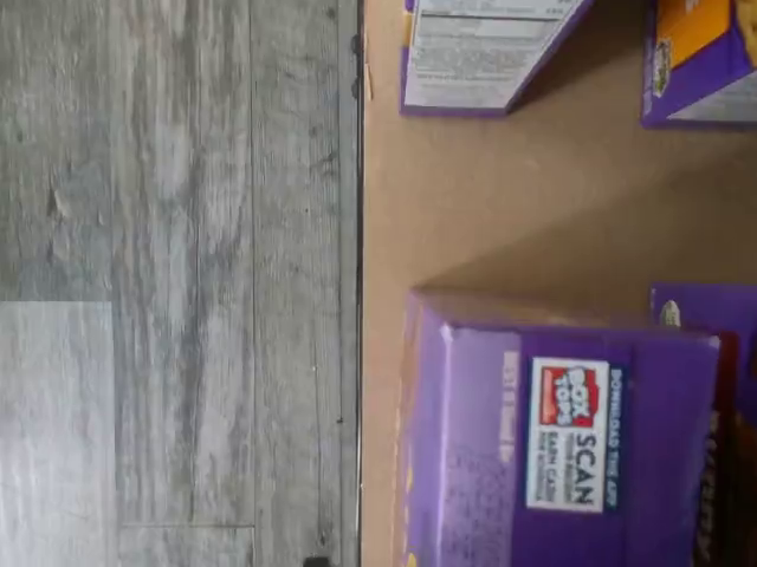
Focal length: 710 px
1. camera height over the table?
31.9 cm
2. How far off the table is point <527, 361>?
20.0 cm
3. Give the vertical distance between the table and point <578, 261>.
0.0 cm
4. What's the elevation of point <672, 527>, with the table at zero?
20.0 cm
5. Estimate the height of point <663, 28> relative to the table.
2.5 cm
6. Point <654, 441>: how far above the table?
19.9 cm
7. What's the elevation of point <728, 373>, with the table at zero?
7.9 cm
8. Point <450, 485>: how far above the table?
19.9 cm
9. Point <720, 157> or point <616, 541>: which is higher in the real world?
Point <616, 541>
